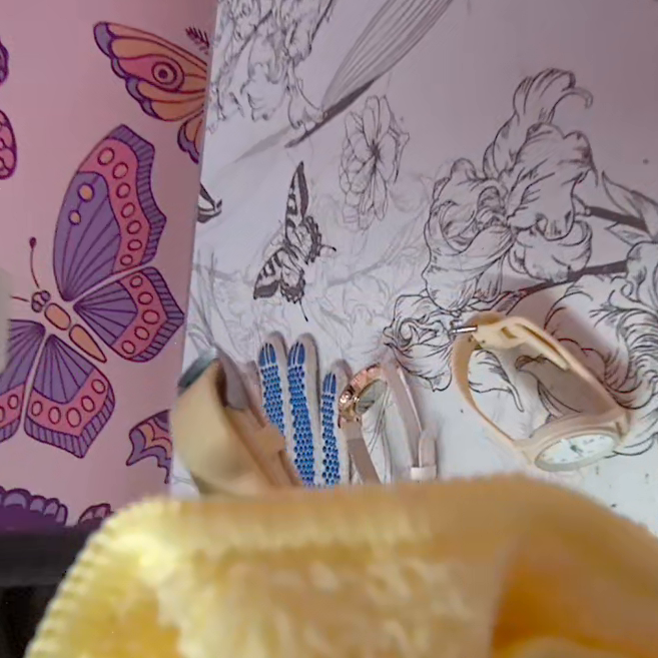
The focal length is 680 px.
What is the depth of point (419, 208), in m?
0.332
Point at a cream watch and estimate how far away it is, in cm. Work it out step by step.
Pixel: (583, 436)
Opposite edges: (468, 325), (597, 461)
Size in pixels = √((597 - 468)² + (461 - 325)²) = 187 px
True size ≈ 7.0 cm
Depth = focal length × true size / size in pixels = 680 × 7.0 / 187 = 25.5 cm
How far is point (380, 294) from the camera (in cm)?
35.6
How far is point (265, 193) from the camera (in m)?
0.442
